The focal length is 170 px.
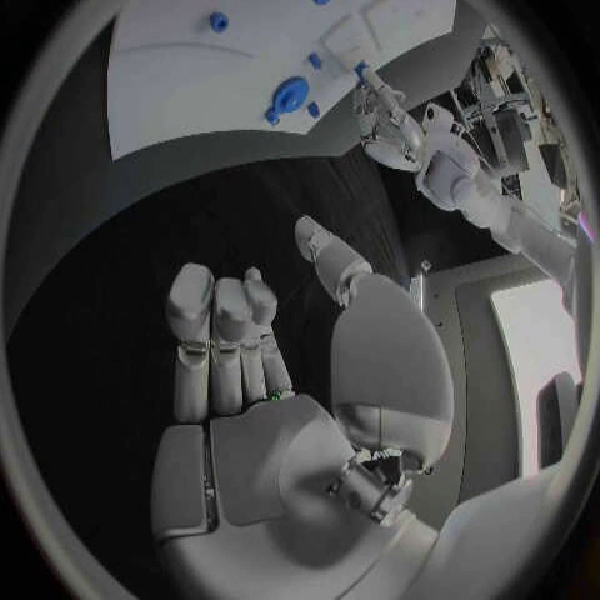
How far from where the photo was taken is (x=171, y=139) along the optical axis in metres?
0.146

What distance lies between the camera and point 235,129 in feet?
0.696

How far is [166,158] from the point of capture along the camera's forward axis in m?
0.169

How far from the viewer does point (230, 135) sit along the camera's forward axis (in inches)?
8.75

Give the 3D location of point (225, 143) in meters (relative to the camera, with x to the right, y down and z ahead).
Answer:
(-0.121, -0.217, 0.233)

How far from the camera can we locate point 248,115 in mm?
200

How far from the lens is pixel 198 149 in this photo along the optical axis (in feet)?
0.659

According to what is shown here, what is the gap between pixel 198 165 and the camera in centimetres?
23.8

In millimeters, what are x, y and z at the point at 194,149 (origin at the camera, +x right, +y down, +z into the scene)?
(-156, -185, 195)

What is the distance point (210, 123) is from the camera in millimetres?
169

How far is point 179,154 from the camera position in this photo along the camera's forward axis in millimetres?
181
